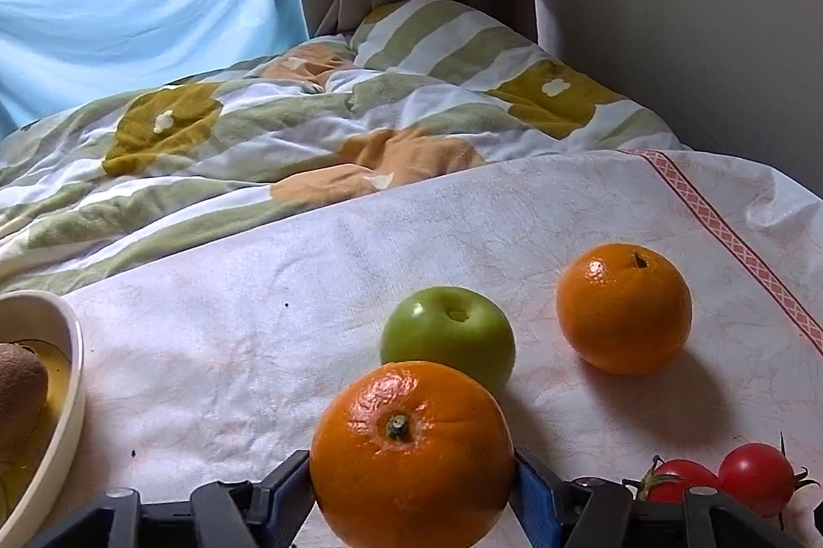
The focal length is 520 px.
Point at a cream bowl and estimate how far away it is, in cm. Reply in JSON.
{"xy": [66, 417], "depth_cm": 18.8}
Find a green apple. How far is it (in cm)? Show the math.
Location: (450, 335)
Edges: (389, 316), (515, 351)
Size in the image = sqrt((515 - 389)^2 + (351 - 316)^2) = 131 px
Physical size: about 5.0 cm
Depth = focal length * physical size / size in the image = 520 * 5.0 / 131 = 19.8 cm
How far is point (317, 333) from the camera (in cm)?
25.4
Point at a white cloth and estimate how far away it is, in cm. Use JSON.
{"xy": [254, 361], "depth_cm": 24.5}
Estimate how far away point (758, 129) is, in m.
0.683
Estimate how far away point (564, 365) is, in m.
0.229
